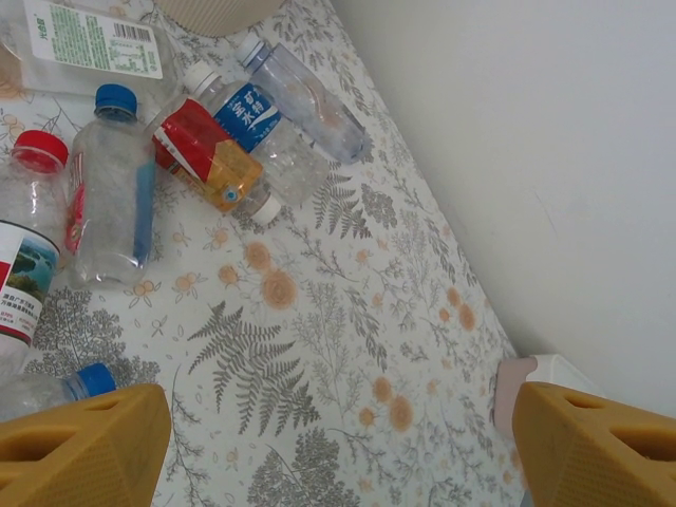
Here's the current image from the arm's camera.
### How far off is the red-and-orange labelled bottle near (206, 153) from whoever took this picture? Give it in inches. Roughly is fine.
14

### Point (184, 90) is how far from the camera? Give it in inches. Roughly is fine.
17

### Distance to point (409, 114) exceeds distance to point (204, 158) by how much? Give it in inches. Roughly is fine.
13

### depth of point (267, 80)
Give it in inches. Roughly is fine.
18

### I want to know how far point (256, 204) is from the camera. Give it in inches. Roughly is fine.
15

